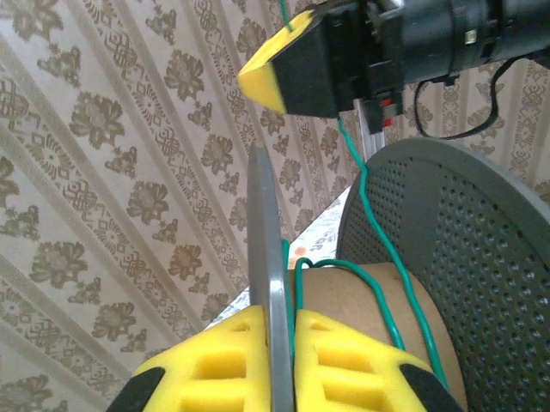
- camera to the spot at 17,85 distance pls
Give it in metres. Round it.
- Around 0.36 m.
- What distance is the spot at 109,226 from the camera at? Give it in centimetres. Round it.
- The spot at 109,226 sits about 47 cm away.
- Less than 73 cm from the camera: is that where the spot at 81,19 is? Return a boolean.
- true
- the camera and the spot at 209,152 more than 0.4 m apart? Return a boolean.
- true
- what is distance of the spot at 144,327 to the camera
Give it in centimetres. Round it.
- Roughly 56 cm from the viewpoint.
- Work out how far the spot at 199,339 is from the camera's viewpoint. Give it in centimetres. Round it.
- It's 8 cm away.
